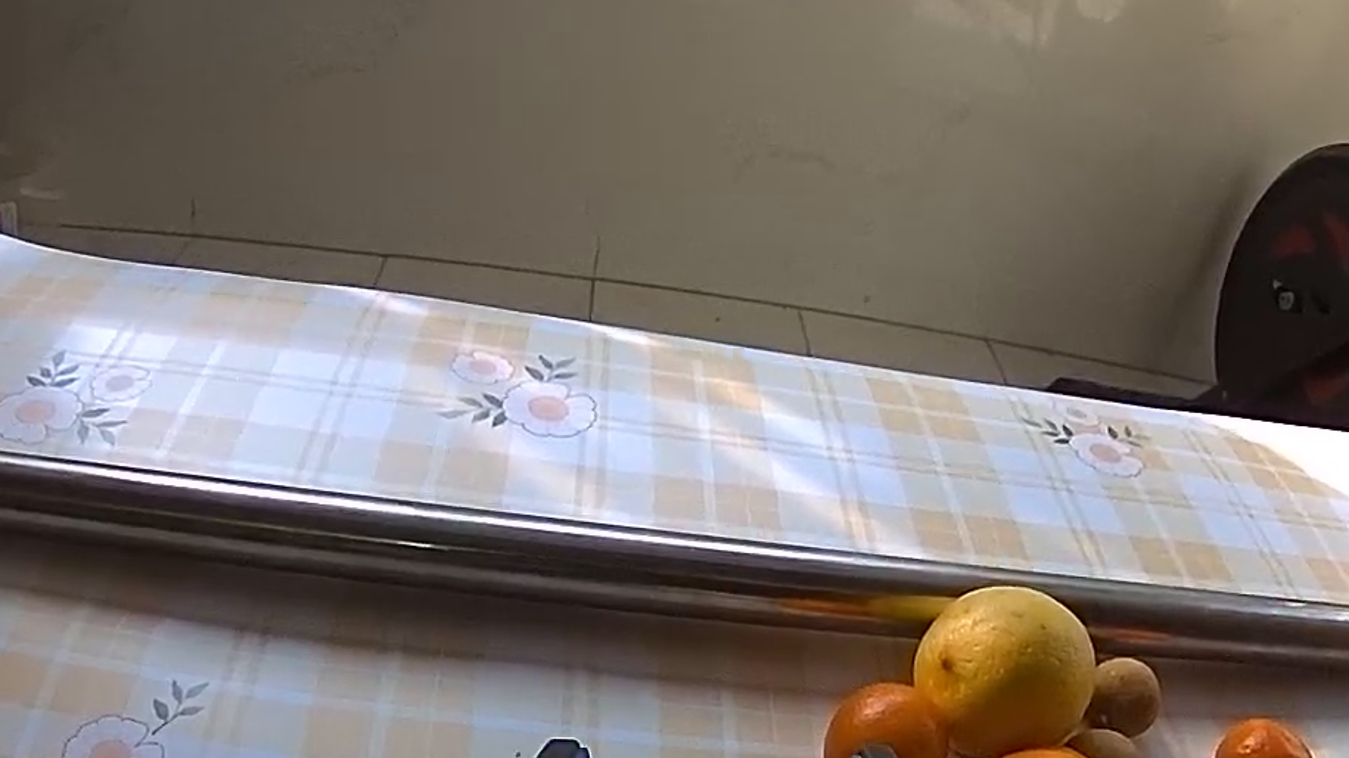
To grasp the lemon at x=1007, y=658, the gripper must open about 5.7 centimetres.
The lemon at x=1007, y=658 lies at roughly 31.9 centimetres from the camera.
